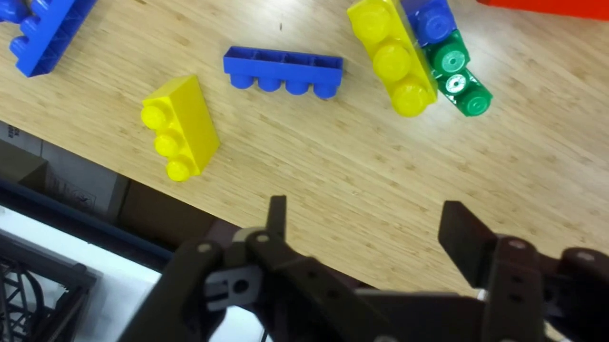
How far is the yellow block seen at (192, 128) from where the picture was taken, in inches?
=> 15.9 inches
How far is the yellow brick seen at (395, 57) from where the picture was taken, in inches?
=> 9.9 inches
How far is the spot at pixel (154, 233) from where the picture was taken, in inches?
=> 35.4 inches
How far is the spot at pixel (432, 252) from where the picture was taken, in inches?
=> 21.1 inches
